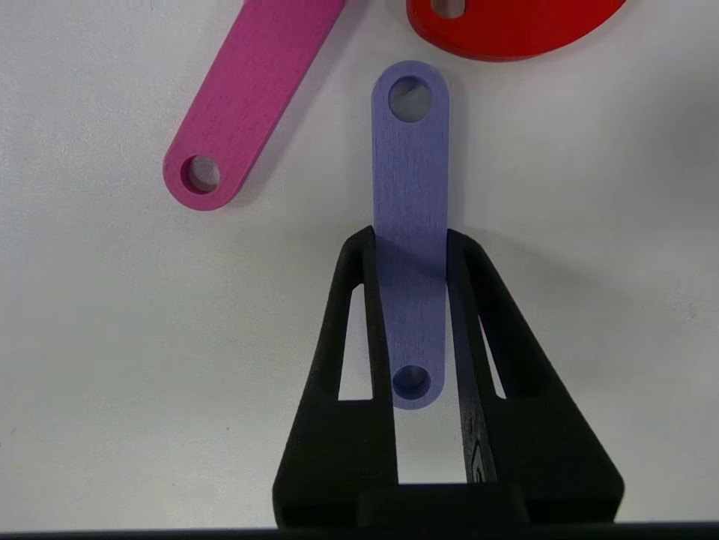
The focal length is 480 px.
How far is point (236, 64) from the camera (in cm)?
9.8
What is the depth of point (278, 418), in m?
0.13
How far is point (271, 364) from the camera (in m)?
0.12
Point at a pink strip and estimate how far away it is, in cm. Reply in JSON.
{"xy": [280, 27], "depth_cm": 9.6}
